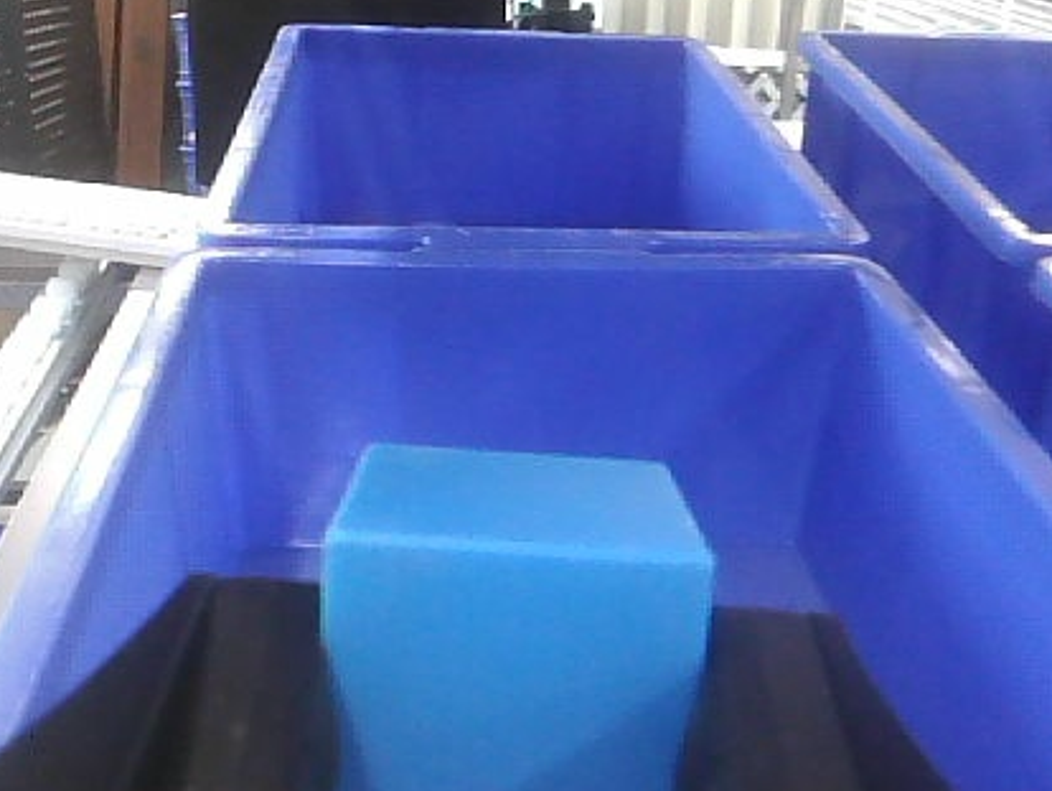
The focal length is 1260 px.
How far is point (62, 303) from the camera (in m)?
0.951
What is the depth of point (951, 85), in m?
1.039
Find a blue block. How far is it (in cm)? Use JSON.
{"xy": [517, 611], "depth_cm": 11.4}
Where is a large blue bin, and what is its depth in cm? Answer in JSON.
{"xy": [379, 138], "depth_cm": 102.8}
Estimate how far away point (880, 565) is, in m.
0.575
